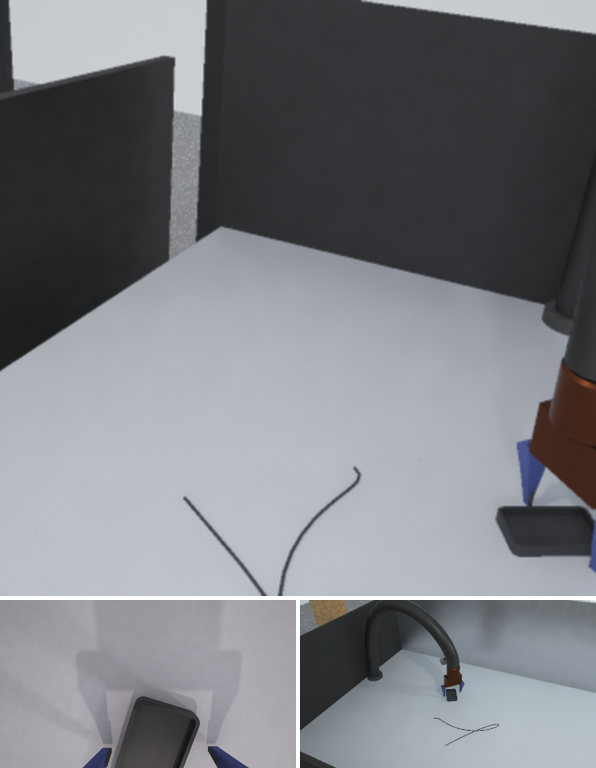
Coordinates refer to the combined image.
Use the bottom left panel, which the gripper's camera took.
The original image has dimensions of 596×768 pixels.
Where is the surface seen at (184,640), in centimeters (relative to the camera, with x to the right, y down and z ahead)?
(2.9, -3.5, 14.5)

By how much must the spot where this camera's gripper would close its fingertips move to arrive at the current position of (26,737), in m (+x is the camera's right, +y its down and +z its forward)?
(-0.116, -0.009, 0.003)

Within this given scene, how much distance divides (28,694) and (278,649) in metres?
0.208

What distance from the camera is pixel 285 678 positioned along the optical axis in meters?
0.149

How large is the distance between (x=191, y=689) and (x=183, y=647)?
0.114 ft

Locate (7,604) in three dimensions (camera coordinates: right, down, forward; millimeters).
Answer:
(-108, -62, 140)

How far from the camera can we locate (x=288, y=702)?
6.02 inches

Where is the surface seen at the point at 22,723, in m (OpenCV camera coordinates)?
(-0.108, 0.034, 0.157)

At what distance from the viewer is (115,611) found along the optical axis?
0.141 metres

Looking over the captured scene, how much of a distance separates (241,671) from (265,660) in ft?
0.067

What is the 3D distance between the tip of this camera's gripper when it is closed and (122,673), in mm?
71

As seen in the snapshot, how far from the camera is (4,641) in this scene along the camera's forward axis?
0.145m

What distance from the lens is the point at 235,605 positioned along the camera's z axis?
5.52 inches

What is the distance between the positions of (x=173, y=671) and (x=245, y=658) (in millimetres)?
59

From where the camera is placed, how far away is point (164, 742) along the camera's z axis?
0.512 ft

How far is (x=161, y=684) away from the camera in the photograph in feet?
0.495

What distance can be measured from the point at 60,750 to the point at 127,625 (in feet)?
0.402

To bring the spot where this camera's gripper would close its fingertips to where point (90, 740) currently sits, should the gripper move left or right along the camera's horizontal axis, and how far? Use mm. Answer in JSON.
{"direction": "left", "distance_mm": 61}

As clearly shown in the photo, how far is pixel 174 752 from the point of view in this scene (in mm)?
158

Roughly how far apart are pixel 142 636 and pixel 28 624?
0.297 feet

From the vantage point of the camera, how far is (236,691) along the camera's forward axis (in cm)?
15.1
